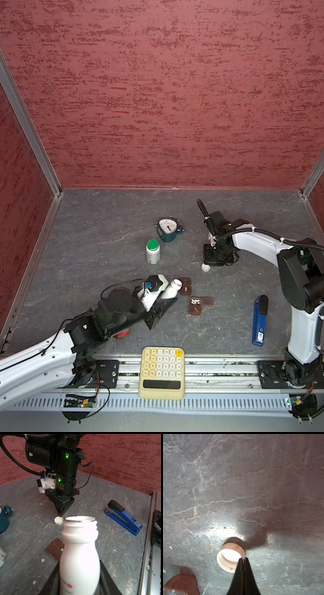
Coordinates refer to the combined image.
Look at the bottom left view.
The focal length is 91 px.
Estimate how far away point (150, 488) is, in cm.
57.8
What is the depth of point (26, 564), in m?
0.242
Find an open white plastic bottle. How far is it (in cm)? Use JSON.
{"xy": [79, 545], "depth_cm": 6.5}
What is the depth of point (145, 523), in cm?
37.8
